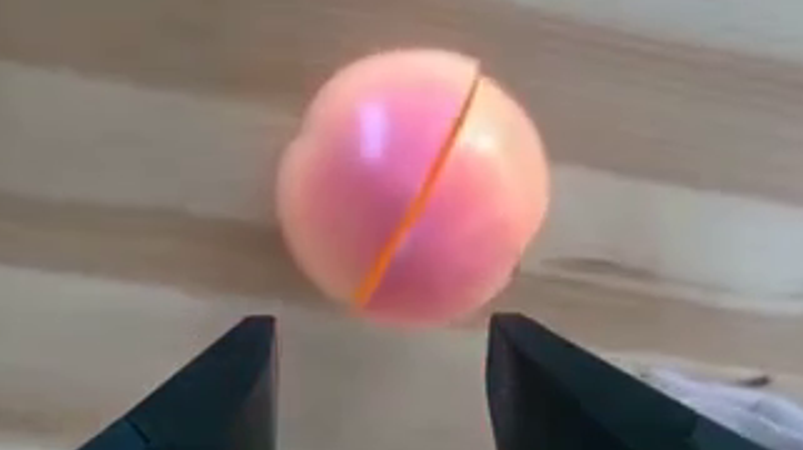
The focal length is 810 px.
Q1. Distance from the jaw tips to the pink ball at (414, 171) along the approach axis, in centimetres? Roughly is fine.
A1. 4 cm

